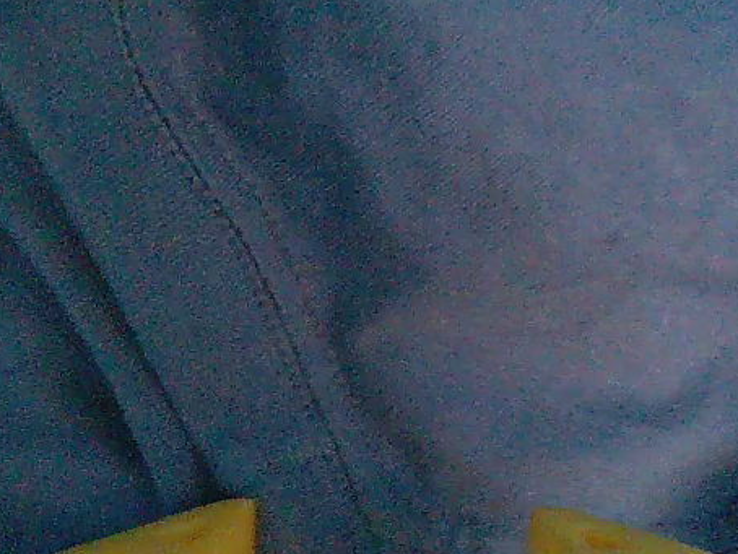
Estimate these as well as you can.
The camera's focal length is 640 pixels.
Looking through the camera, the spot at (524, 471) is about 0.100 m away.
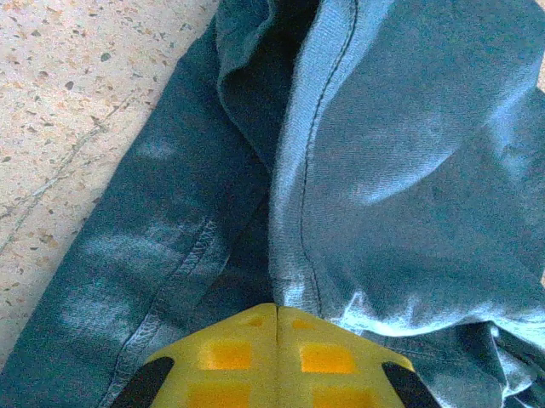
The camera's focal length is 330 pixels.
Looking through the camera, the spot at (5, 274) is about 0.116 m away.
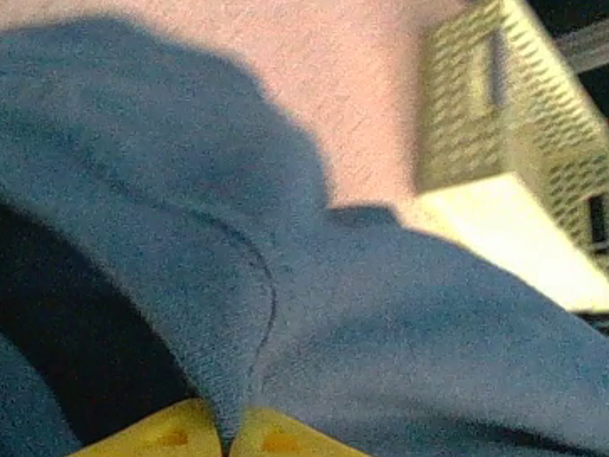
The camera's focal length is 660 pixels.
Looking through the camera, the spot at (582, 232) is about 0.756 m away.
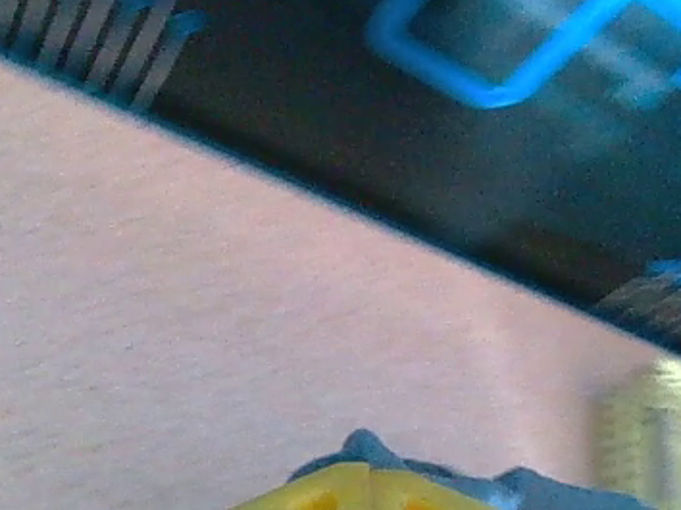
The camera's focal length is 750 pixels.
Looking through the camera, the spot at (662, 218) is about 0.668 m away.
